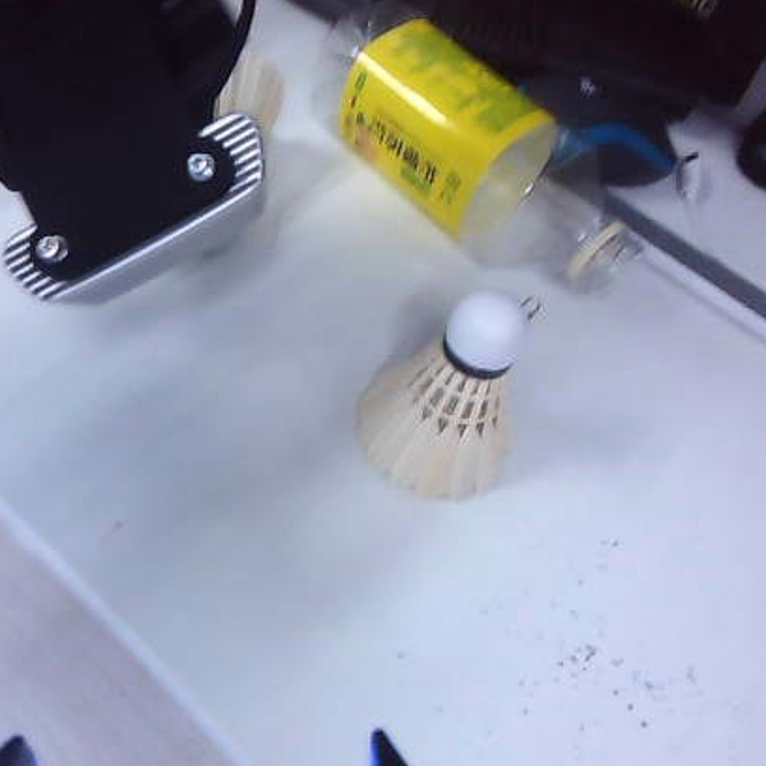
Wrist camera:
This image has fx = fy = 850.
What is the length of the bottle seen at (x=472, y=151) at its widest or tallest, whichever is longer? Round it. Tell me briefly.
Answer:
Around 17 centimetres long.
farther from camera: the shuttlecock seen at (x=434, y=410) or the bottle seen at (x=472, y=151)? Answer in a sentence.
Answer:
The bottle is more distant.
